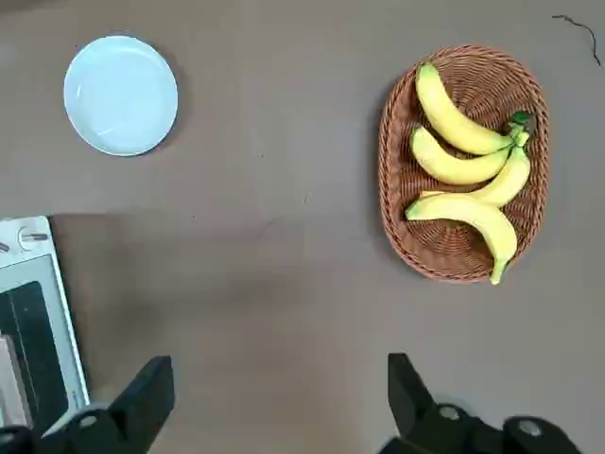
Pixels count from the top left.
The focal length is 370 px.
Q1. Range to the point at (390, 216)?
[A] 0.357 m
[B] 0.532 m
[C] 0.792 m
A1. B

Q2. The point at (375, 216) — depth?
[A] 0.597 m
[B] 0.122 m
[C] 0.208 m
[D] 0.352 m
A2. A

Q3. i need the depth for the point at (211, 26)
[A] 0.131 m
[B] 1.182 m
[C] 0.272 m
[D] 0.567 m
A3. D

Q4. If I'm looking through this camera, how far away is the point at (251, 227)?
[A] 0.608 m
[B] 0.970 m
[C] 1.548 m
[D] 2.471 m
A4. A

Q5. what is distance of the point at (333, 17) to the camera
[A] 1.107 m
[B] 0.560 m
A5. B

Q6. Could you estimate how far the point at (69, 153) is from the camera?
[A] 0.147 m
[B] 0.297 m
[C] 0.073 m
[D] 0.601 m
A6. D

